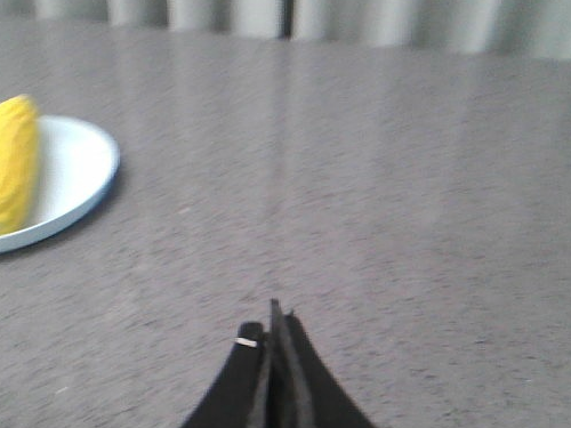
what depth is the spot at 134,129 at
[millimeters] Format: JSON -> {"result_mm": 546}
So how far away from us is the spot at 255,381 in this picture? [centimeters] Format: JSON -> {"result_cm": 8.8}
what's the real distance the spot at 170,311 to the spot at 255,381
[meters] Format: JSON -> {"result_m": 0.276}
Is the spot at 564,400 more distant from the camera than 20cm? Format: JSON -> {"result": true}
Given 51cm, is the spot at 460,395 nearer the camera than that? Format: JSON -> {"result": true}
